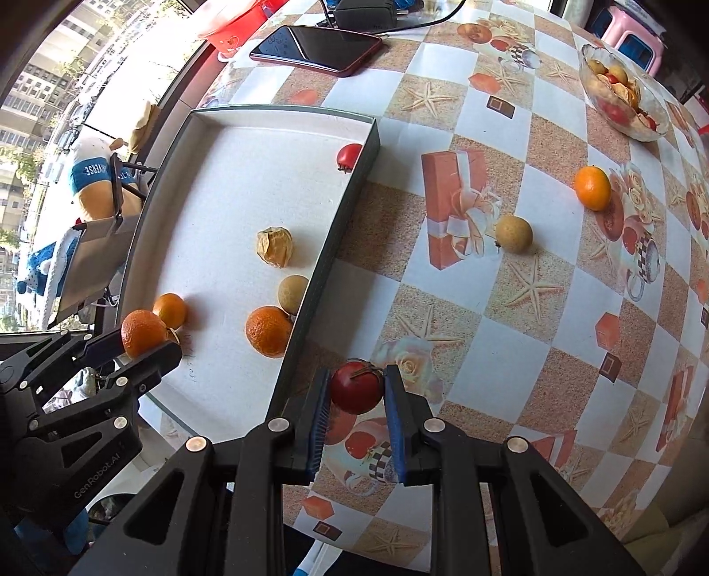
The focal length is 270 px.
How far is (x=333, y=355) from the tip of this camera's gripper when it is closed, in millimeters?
75

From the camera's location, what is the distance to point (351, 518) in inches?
7.68

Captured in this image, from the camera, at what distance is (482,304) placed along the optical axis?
7.06 inches

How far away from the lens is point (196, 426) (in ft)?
0.660

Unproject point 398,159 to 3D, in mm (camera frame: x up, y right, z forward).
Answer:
(113, 32, 192)

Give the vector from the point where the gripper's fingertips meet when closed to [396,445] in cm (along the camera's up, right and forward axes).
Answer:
(-0.6, 1.1, -5.6)

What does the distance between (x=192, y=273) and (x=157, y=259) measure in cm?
6.5

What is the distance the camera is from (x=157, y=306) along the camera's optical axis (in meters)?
0.198

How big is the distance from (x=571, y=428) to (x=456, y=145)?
0.254m

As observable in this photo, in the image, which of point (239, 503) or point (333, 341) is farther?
point (333, 341)

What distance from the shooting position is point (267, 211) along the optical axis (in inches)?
8.25

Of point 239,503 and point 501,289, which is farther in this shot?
point 501,289

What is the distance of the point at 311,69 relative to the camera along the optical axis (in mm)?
208

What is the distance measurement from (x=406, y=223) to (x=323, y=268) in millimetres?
68

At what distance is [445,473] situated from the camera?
0.055 metres

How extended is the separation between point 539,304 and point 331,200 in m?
0.177

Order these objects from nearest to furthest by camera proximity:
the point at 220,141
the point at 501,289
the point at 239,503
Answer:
1. the point at 239,503
2. the point at 501,289
3. the point at 220,141

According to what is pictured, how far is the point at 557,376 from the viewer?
0.165 meters

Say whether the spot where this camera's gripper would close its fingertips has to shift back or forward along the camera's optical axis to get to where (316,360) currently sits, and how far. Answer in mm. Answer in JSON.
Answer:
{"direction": "forward", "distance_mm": 75}

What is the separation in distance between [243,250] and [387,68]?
0.742ft

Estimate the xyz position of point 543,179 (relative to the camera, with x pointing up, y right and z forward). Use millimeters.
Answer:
(101, 152, 168)

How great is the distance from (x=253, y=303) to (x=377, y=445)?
151 millimetres

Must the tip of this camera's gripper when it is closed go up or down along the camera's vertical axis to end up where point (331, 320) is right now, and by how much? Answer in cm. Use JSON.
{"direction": "up", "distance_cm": 2.4}

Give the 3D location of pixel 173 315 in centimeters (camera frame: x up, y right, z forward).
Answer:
(-1.1, -16.2, 20.1)

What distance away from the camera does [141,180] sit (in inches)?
25.10

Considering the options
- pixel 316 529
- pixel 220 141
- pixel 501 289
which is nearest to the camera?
pixel 501 289

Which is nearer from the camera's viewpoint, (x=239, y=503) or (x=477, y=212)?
(x=239, y=503)
